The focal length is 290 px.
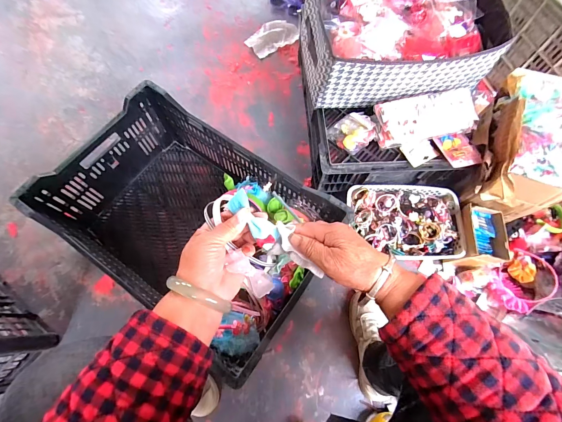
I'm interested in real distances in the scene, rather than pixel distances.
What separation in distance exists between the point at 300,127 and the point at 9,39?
111.5 cm

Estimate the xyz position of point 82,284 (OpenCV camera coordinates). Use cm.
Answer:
(-53.1, 19.7, 77.9)

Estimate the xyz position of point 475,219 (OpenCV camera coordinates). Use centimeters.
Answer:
(49.4, 2.1, 74.2)

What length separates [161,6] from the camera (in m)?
1.161

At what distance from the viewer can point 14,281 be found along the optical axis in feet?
2.522

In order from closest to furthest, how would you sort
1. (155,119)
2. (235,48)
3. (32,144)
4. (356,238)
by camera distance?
(356,238)
(155,119)
(32,144)
(235,48)

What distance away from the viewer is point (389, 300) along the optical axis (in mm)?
280

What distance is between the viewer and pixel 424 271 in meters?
0.813

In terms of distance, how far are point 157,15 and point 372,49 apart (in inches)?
37.23

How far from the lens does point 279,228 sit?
33.5 centimetres

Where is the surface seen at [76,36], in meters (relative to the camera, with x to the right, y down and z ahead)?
(-0.765, -0.651, 1.091)

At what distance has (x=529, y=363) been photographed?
0.243 meters

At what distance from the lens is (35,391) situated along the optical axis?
0.279m

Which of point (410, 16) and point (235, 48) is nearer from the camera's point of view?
point (410, 16)

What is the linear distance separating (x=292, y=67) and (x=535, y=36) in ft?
2.453

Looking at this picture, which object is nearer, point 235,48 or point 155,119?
point 155,119

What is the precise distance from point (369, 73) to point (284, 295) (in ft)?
1.689

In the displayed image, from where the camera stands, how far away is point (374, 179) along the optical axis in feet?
2.539

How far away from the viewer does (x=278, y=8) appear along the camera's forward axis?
1161 millimetres

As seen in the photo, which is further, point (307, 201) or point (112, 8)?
point (112, 8)

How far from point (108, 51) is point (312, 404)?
51.77 inches

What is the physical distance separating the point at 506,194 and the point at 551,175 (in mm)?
85

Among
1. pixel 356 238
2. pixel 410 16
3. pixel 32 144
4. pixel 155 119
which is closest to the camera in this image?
pixel 356 238
